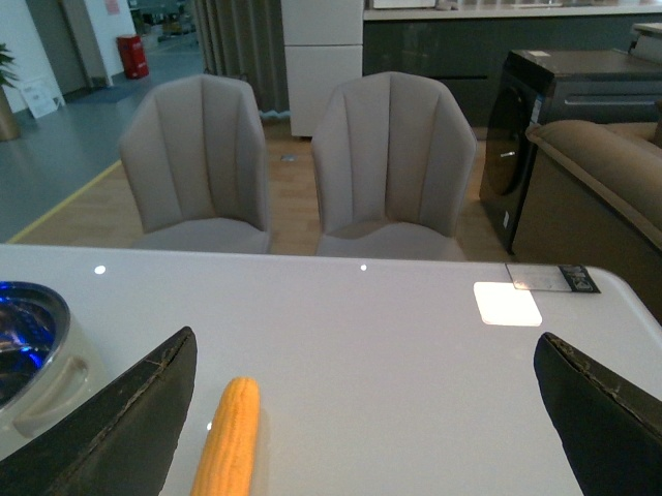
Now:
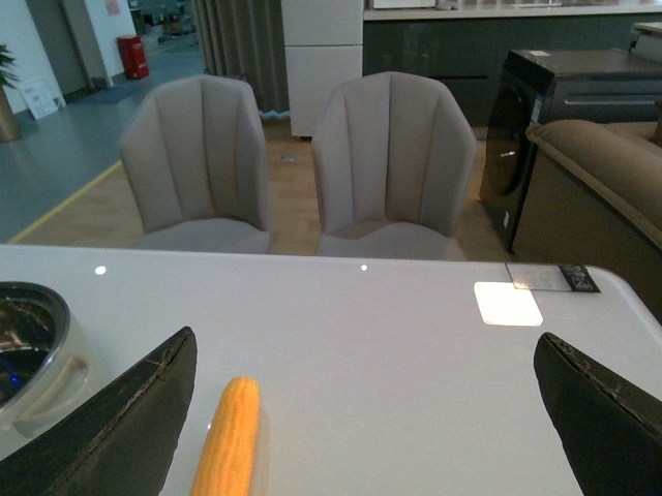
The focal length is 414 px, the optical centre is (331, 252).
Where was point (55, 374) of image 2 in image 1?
[55, 374]
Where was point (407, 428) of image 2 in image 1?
[407, 428]
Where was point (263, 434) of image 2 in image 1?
[263, 434]
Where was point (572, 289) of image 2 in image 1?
[572, 290]
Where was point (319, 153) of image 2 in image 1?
[318, 153]
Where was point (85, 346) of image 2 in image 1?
[85, 346]
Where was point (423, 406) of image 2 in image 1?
[423, 406]
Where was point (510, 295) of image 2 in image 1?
[510, 295]
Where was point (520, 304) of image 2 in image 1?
[520, 304]
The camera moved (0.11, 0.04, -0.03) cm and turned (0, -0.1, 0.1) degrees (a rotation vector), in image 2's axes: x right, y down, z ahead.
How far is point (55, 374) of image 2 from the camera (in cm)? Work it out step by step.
In image 1: (55, 374)
Lens distortion: small
With the camera's turn undone = (55, 374) rotated by (0, 0.1, -0.1) degrees = (56, 374)
Shift in x = 56 − 55 = 1 px, too small to triangulate
Estimated depth ≈ 37.6 cm
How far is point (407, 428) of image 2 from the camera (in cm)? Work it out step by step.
In image 1: (407, 428)
Lens distortion: small
With the camera's turn undone = (407, 428) rotated by (0, 0.1, -0.1) degrees = (408, 428)
Shift in x = 408 − 407 = 1 px, too small to triangulate
Estimated depth ≈ 46.9 cm
